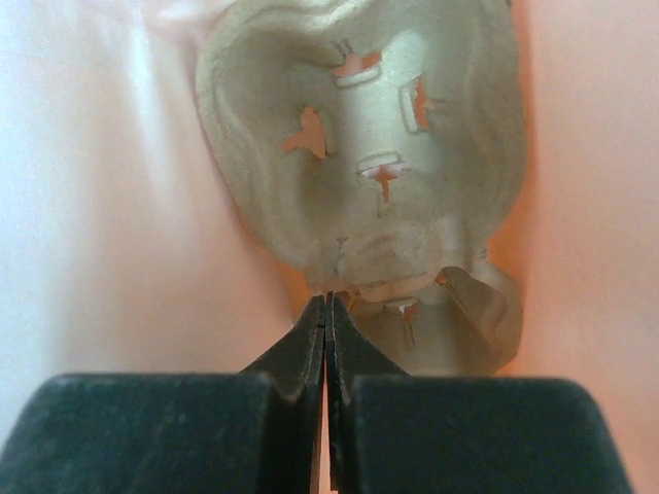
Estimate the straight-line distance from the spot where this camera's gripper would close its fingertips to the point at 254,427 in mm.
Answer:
117

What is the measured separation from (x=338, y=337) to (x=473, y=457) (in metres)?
0.07

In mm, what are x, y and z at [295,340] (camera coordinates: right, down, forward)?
(-8, 21, 98)

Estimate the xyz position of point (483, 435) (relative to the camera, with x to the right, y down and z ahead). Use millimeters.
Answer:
(12, 14, 31)

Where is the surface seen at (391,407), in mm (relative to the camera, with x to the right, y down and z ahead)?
(5, 12, 32)

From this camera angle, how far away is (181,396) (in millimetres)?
33

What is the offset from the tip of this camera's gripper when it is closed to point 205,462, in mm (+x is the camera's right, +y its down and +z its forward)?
(-8, -4, -120)

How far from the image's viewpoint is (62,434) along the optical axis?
0.101ft

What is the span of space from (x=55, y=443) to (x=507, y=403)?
0.04 m

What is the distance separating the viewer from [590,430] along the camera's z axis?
0.03 m

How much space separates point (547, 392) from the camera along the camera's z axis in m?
0.03

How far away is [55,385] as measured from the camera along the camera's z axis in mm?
34

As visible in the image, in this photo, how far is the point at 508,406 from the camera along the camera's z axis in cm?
3.2

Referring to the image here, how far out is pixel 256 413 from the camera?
0.03 meters

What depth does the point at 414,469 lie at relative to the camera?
0.096ft

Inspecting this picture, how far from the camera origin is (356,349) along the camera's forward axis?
92mm
